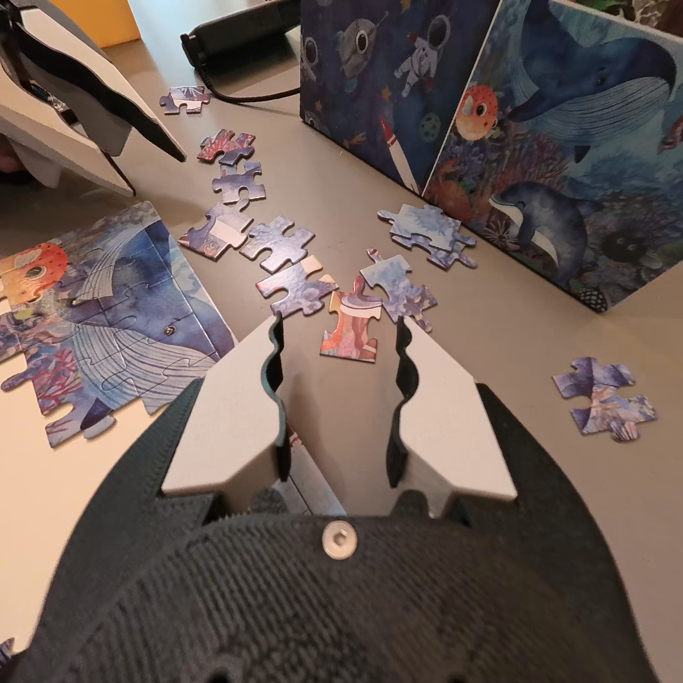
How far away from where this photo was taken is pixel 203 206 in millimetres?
227

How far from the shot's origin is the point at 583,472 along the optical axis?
5.89 inches

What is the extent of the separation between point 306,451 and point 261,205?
190mm

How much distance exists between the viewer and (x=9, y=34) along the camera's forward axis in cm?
17.1

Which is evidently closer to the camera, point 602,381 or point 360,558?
point 360,558

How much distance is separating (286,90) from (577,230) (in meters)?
0.306

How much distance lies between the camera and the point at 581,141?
0.499ft

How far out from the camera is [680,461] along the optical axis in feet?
0.499

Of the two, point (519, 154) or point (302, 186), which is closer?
point (519, 154)

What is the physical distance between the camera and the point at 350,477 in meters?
0.147

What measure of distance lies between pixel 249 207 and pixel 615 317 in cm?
27.4

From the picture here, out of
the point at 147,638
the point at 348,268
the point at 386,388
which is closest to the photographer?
the point at 147,638

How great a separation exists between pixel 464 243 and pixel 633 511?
7.09 inches

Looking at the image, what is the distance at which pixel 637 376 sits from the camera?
6.76 inches

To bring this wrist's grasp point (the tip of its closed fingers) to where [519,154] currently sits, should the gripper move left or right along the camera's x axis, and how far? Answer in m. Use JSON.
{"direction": "right", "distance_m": 0.108}

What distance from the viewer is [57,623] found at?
0.143 ft

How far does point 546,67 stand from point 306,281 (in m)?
0.171

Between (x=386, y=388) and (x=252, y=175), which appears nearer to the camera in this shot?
(x=386, y=388)

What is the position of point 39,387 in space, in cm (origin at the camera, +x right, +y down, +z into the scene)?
(-17.2, 2.6, 16.3)

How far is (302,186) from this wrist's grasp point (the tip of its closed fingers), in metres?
0.148

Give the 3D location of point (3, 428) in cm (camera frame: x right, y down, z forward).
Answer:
(-18.3, 4.7, 15.5)

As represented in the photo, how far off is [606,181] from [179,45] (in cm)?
45.9

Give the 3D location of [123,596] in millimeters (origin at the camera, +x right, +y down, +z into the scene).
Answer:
(-33, 39, 43)

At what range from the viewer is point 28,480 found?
0.472 ft

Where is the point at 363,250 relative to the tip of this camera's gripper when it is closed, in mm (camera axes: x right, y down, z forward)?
(16, -53, 59)

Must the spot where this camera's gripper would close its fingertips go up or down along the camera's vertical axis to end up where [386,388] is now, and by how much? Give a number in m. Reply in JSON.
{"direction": "down", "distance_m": 0.042}

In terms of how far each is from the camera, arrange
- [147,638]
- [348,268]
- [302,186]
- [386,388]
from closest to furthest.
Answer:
[147,638] < [386,388] < [348,268] < [302,186]
